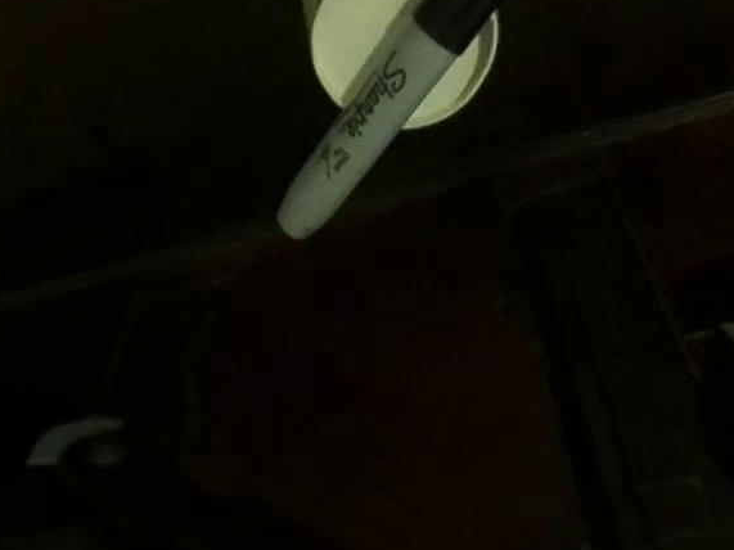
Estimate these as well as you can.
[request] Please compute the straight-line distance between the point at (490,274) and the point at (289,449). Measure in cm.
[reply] Around 10.9 centimetres.
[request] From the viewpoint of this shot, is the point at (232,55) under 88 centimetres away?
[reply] Yes.
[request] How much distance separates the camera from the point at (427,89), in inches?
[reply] Around 11.8 inches.
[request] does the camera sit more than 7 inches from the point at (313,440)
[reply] Yes.
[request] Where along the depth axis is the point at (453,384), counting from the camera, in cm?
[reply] Around 34.3 centimetres.
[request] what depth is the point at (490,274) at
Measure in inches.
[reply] Around 15.3 inches.
